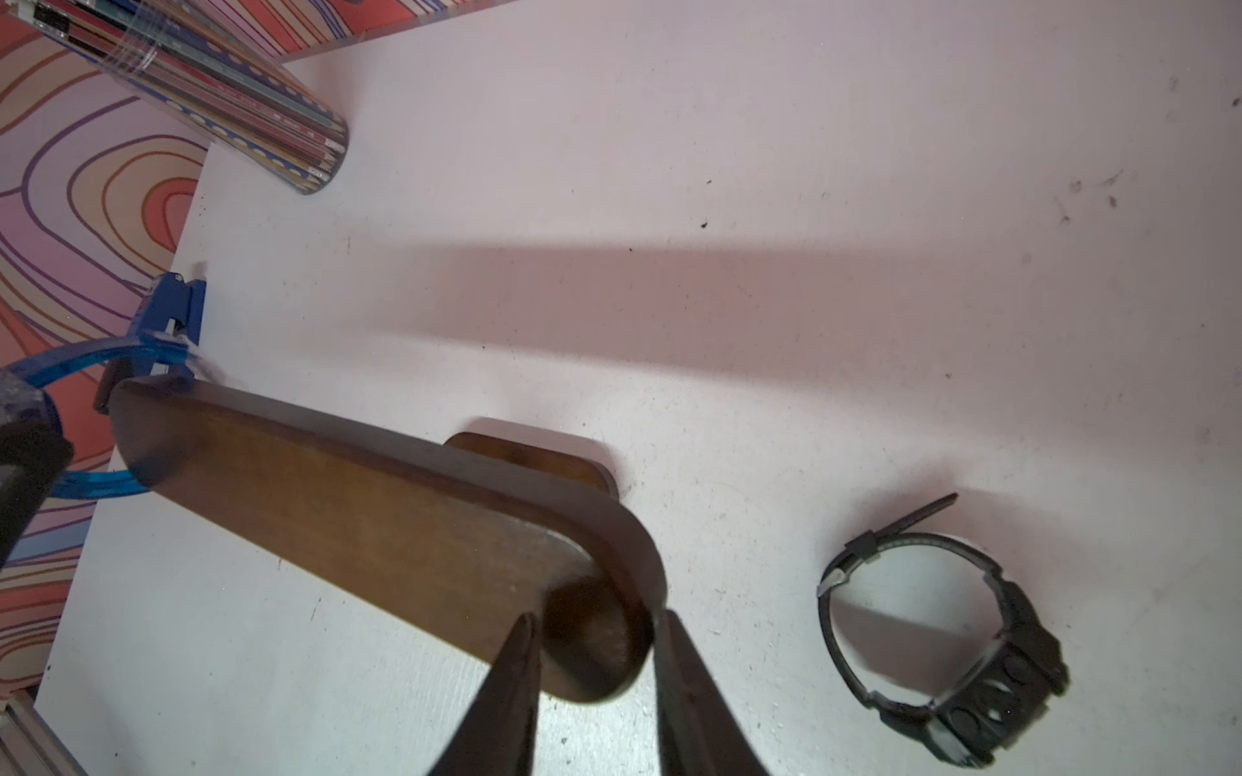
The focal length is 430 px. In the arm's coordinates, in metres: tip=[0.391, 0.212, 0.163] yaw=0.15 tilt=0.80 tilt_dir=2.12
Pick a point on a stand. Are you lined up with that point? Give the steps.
Stand: pixel (376, 511)
Spot straight below the gripper: (602, 634)
Error right in the image ~ -0.064 m
Error up in the image ~ 0.023 m
Image right, in the arm's axes = (cos(yaw), sin(yaw)) = (cos(0.15), sin(0.15)) = (0.989, 0.149)
Image up, in the arm's axes = (-sin(yaw), cos(yaw)) = (-0.149, 0.989)
Move = error right * image right + error up * image up = -0.064 * (0.989, 0.149) + 0.023 * (-0.149, 0.989) = (-0.067, 0.013) m
New position = tip + move = (0.391, 0.212) + (-0.067, 0.013) = (0.324, 0.225) m
Length of the move = sqrt((-0.067)**2 + 0.013**2) = 0.068 m
Lined up (within 0.02 m)? 0.068 >= 0.02, so no
